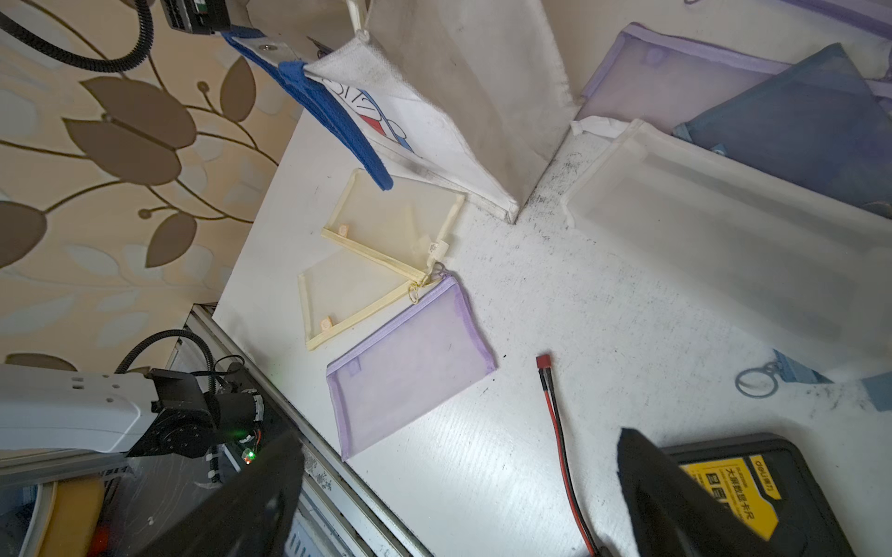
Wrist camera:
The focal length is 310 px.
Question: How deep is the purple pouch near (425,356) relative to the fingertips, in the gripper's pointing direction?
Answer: Approximately 0.229 m

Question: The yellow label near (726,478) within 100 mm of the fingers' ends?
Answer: No

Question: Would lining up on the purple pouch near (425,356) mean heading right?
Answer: No

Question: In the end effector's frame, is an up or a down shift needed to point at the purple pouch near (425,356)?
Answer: Down

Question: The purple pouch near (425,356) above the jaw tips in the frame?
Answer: Yes

